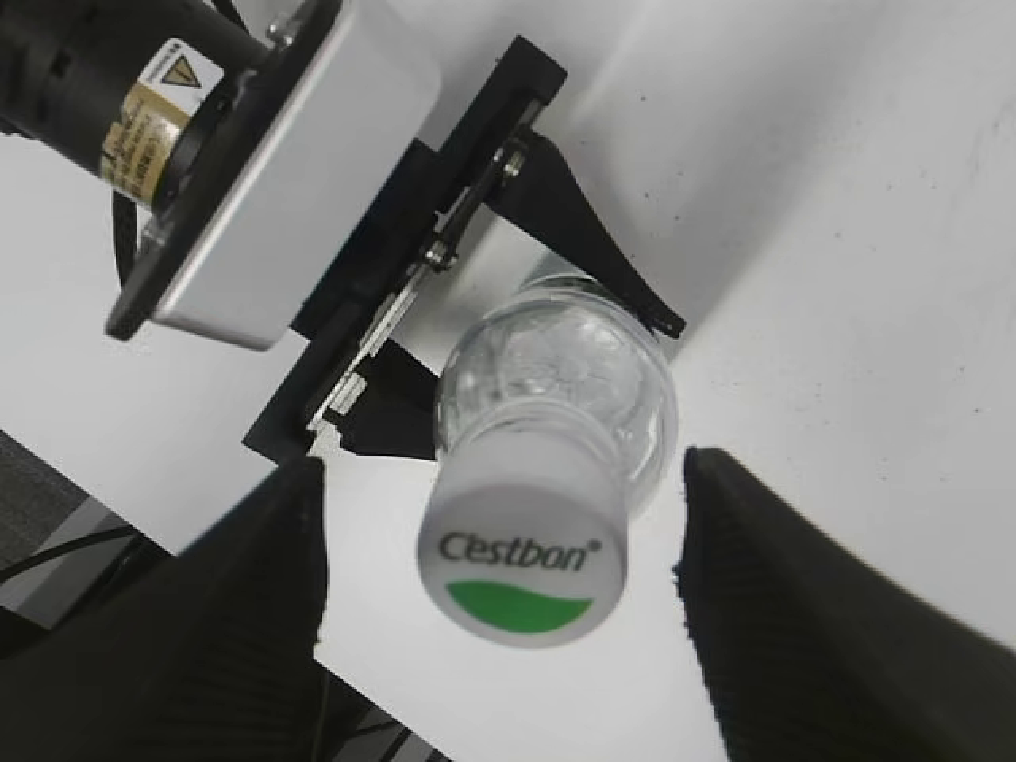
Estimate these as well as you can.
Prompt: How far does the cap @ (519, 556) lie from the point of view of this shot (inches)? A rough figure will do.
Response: 4 inches.

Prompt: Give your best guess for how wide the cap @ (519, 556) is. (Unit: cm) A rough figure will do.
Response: 3 centimetres.

